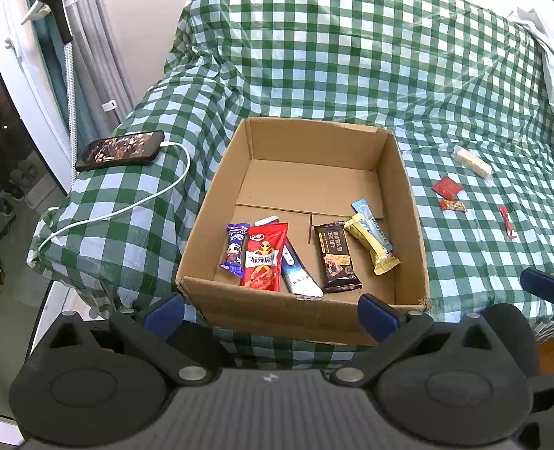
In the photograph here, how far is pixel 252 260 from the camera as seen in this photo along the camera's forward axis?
0.379m

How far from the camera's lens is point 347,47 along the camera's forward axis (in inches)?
23.28

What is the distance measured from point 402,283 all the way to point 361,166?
27.0cm

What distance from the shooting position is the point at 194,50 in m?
0.596

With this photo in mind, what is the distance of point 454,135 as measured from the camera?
0.631m

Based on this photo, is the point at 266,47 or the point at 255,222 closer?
the point at 255,222

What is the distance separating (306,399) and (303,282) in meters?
0.315

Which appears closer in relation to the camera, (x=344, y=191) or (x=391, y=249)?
(x=391, y=249)

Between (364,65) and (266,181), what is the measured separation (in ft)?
1.503

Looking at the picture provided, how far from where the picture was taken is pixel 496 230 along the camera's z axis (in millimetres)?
429

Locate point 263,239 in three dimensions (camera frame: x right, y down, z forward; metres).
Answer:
(-0.020, 0.021, 0.397)

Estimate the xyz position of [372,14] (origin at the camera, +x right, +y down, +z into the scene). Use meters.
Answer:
(0.260, -0.571, 0.522)

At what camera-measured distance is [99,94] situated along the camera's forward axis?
65.3cm

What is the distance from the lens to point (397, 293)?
336 mm

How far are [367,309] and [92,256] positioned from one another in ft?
0.990

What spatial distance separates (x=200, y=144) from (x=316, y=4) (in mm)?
498

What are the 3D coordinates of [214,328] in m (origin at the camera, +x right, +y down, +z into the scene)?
(-0.093, 0.155, 0.370)

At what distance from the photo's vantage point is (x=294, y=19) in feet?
1.835

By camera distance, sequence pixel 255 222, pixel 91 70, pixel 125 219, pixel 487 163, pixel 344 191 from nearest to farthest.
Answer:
pixel 125 219
pixel 255 222
pixel 344 191
pixel 487 163
pixel 91 70

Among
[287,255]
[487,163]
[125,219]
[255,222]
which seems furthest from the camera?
[487,163]

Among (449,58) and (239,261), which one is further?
(449,58)

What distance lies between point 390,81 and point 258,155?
1.486 feet

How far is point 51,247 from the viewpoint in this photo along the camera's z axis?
0.827 feet
